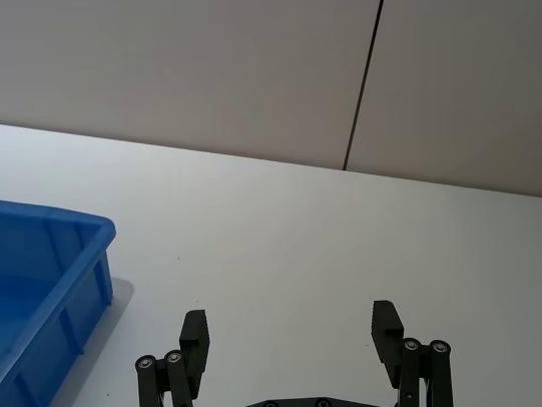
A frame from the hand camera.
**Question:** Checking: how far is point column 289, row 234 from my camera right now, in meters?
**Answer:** About 0.420 m

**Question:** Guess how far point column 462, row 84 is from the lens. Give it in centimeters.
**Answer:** About 47.0 cm

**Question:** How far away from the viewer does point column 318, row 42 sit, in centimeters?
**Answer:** About 46.6 cm

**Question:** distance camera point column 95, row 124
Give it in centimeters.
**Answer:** About 56.1 cm

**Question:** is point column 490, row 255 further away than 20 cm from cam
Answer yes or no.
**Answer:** Yes

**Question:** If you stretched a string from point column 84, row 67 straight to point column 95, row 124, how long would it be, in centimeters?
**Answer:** About 7.9 cm

